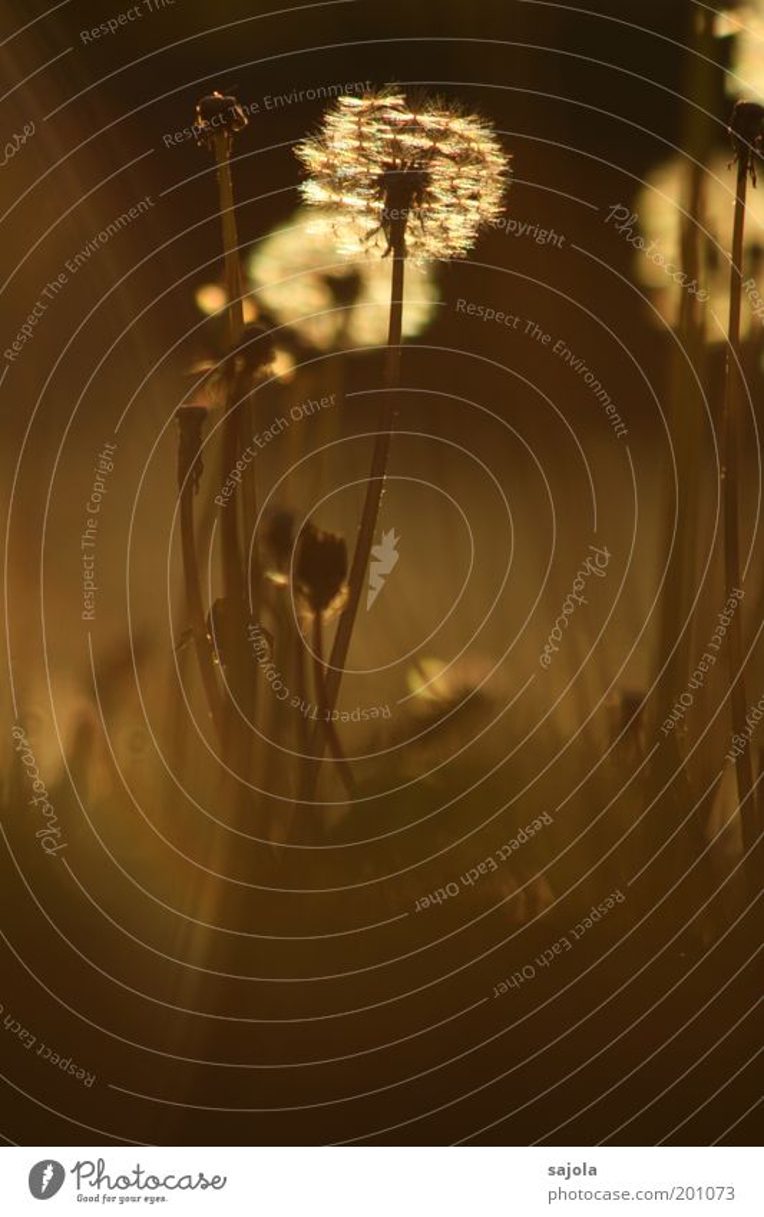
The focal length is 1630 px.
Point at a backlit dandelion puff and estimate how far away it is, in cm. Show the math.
Pixel: (394, 215)
Edges: (308, 800), (412, 106)
Size in the image = √((412 - 308)² + (800 - 106)²) = 702 px
True size ≈ 16.0 cm
Distance from the camera = focal length · true size / size in the image = 1630 · 16.0 / 702 = 37.2 cm
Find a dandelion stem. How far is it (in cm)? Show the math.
Pixel: (733, 511)
Edges: (738, 155), (750, 877)
Size in the image = √((750 - 738)² + (877 - 155)²) = 722 px
True size ≈ 16.7 cm
Distance from the camera = focal length · true size / size in the image = 1630 · 16.7 / 722 = 37.7 cm
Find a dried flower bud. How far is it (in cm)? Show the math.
Pixel: (320, 568)
Edges: (313, 525), (323, 611)
Size in the image = √((323 - 313)² + (611 - 525)²) = 87 px
True size ≈ 2.0 cm
Distance from the camera = focal length · true size / size in the image = 1630 · 2.0 / 87 = 37.5 cm
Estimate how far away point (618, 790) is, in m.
0.37
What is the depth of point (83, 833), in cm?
37.2
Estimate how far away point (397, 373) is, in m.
0.37
